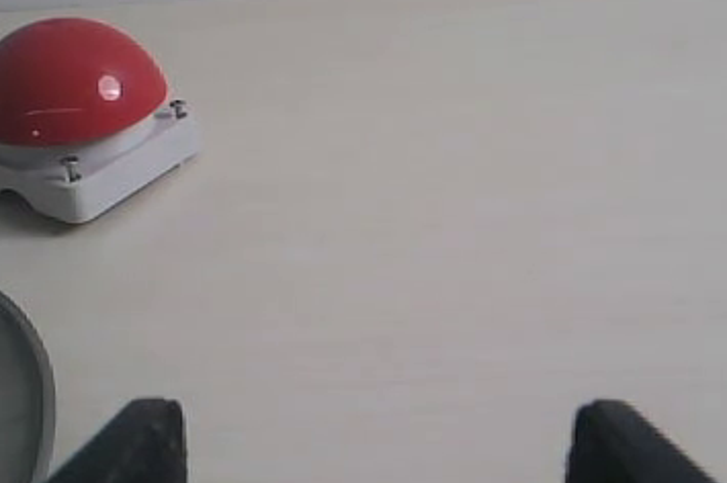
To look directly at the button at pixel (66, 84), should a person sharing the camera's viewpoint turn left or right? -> left
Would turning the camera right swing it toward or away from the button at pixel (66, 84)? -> away from
